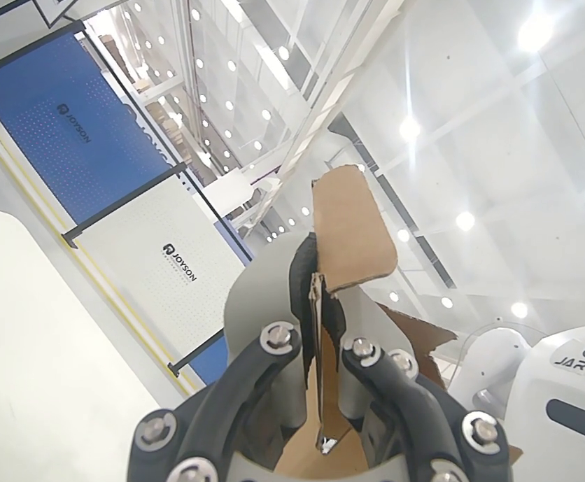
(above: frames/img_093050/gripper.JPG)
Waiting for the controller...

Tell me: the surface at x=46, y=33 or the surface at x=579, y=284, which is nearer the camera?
The surface at x=46, y=33
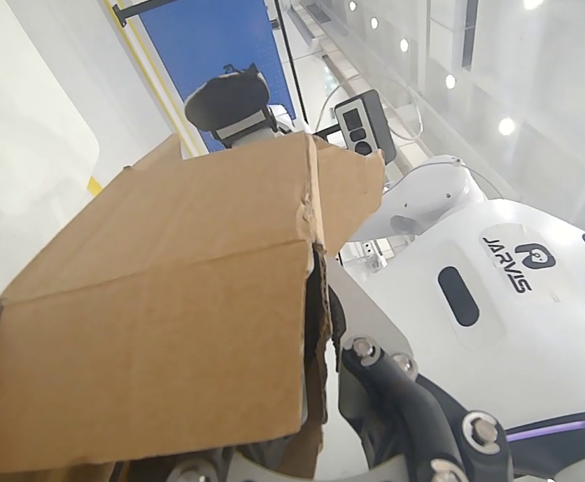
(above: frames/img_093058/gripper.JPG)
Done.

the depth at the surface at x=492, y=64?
4.56 metres
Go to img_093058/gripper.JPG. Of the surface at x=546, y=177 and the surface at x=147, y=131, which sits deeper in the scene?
The surface at x=546, y=177
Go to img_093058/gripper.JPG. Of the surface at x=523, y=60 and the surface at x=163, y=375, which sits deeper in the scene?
The surface at x=523, y=60
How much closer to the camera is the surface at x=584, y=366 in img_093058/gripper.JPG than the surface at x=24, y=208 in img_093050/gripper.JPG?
2.39 metres
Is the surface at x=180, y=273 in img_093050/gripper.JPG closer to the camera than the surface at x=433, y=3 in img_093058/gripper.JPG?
Yep
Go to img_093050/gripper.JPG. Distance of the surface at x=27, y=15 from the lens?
2.63 metres
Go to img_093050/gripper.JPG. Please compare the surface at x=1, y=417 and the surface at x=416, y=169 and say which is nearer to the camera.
The surface at x=1, y=417
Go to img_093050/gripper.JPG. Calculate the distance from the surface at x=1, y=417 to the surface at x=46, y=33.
3.77 metres
